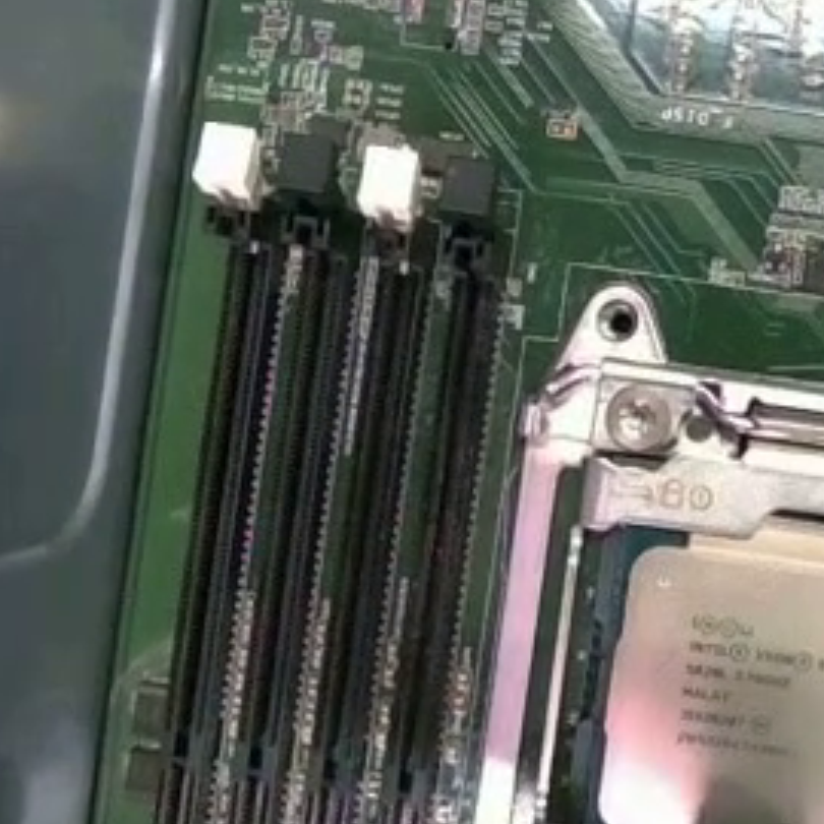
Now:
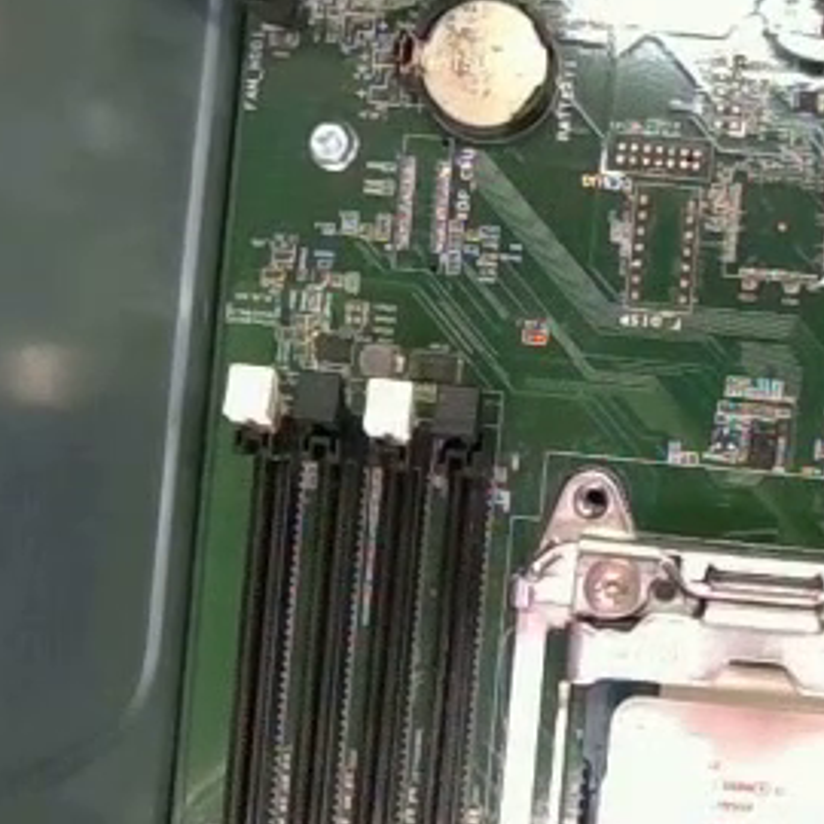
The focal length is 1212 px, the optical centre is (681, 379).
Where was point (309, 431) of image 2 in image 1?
[293, 208]
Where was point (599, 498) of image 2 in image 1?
[627, 319]
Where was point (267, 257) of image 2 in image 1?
[256, 25]
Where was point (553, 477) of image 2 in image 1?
[576, 292]
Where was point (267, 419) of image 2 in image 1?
[244, 191]
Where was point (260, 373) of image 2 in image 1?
[238, 134]
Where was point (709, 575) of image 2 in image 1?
[752, 409]
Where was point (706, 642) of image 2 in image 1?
[745, 487]
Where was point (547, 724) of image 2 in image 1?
[554, 577]
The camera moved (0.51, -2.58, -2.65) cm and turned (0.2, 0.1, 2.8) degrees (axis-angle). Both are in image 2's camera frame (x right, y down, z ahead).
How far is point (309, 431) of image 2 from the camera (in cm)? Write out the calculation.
In image 1: (293, 208)
Lens distortion: small
Without the rotation = (293, 208) rotated by (-0.2, -0.1, -2.8) degrees = (283, 231)
Parallax in y = 231 - 431 = -200 px
Pixels from centre = 231 - 379 = -148 px
Depth = (focal length · move down - pixels from centre · move ahead) / parallax = (1212 · (-2.58) - (-148) · (-2.65)) / (-200) = (-3126.96 - 392.2) / (-200) = -3519.16 / (-200) = 17.6 cm
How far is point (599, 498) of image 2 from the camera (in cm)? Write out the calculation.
In image 1: (627, 319)
Lens distortion: small
Without the rotation = (627, 319) rotated by (-0.2, -0.1, -2.8) degrees = (622, 326)
Parallax in y = 326 - 498 = -172 px
Pixels from centre = 326 - 379 = -53 px
Depth = (focal length · move down - pixels from centre · move ahead) / parallax = (1212 · (-2.58) - (-53) · (-2.65)) / (-172) = (-3126.96 - 140.45) / (-172) = -3267.41 / (-172) = 19.0 cm
